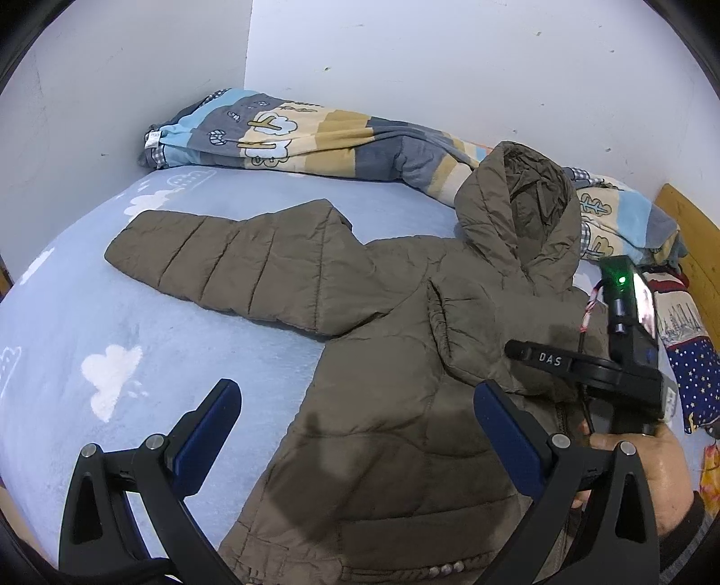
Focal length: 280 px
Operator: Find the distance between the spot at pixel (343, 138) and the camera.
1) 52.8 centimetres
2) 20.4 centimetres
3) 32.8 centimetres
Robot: 1
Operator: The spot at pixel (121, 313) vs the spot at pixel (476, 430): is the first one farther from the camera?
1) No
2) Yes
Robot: 2
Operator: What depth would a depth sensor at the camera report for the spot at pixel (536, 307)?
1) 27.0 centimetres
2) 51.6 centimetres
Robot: 1
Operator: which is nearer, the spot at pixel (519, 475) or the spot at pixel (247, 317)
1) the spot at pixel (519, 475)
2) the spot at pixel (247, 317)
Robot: 1
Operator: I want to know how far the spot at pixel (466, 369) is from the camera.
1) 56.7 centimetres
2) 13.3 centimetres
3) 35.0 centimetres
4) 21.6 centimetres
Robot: 4
